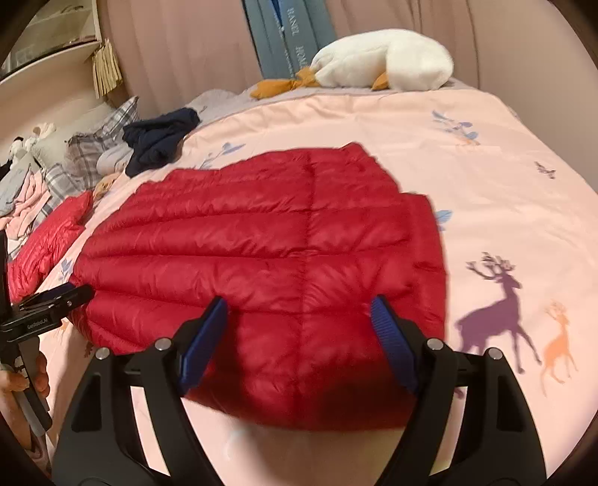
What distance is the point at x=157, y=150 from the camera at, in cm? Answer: roughly 58.0 cm
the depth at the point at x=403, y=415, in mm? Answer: roughly 79 mm
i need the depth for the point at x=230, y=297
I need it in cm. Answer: roughly 12.0 cm
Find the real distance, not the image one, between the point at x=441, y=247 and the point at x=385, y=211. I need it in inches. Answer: roughly 1.9 in
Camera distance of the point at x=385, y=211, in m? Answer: roughly 0.144 m
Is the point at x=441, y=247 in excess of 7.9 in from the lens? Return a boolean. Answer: false
